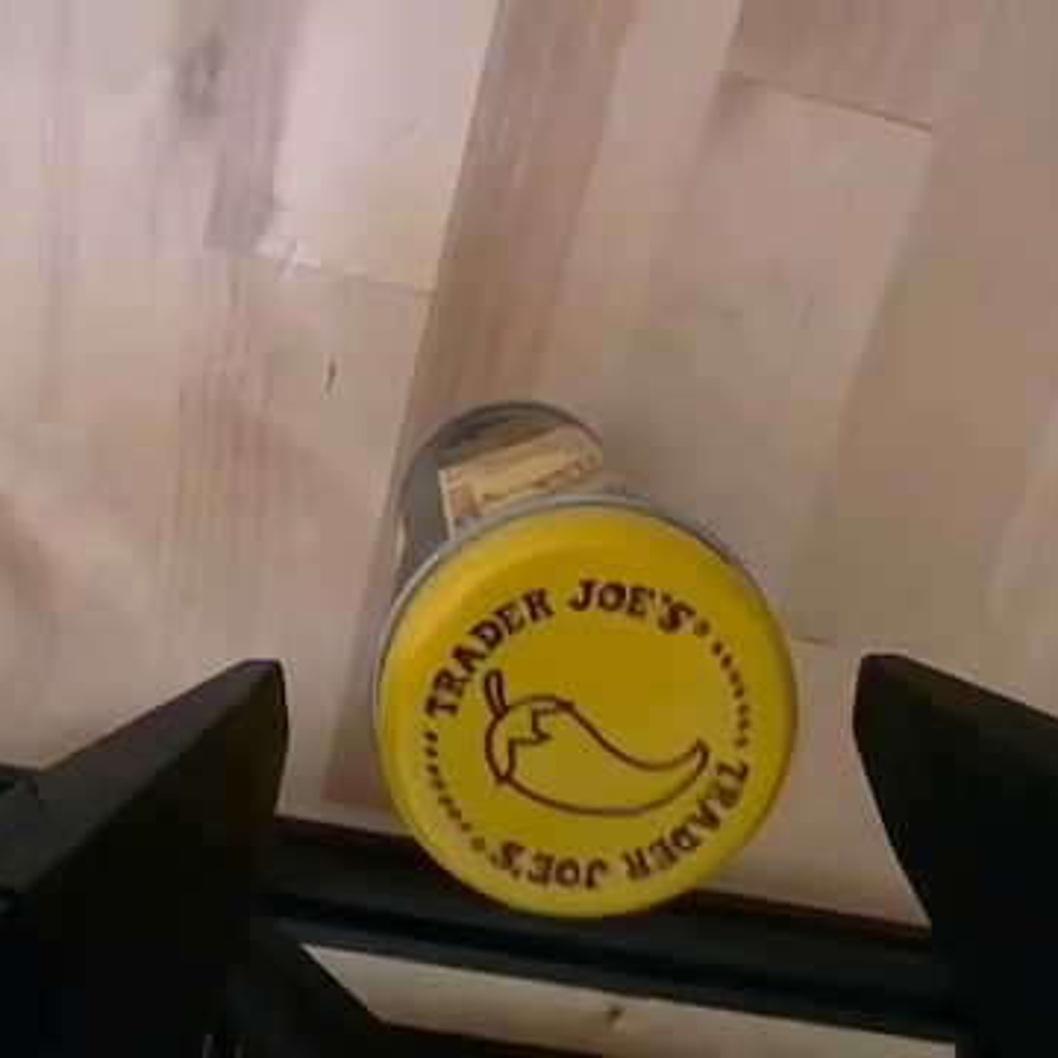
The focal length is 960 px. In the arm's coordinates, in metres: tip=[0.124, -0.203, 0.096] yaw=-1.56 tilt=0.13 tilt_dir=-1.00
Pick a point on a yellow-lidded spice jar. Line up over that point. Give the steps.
Yellow-lidded spice jar: at (586, 700)
Going straight down, the gripper lands at: (557, 704)
Gap right in the picture ≈ 0.003 m
Gap up in the picture ≈ 0.002 m
Picture right, in the arm's axes = (cos(yaw), sin(yaw)) = (cos(-1.56), sin(-1.56)) = (0.011, -1.000)
Picture up, in the arm's axes = (-sin(yaw), cos(yaw)) = (1.000, 0.011)
Move = gap right * picture right + gap up * picture up = 0.003 * (0.011, -1.000) + 0.002 * (1.000, 0.011) = (0.002, -0.003) m
New position = tip + move = (0.124, -0.203) + (0.002, -0.003) = (0.126, -0.206) m
Distance to move = sqrt(0.002^2 + (-0.003)^2) = 0.004 m
Lined up before moving (within 0.02 m)? 0.004 < 0.02, so yes
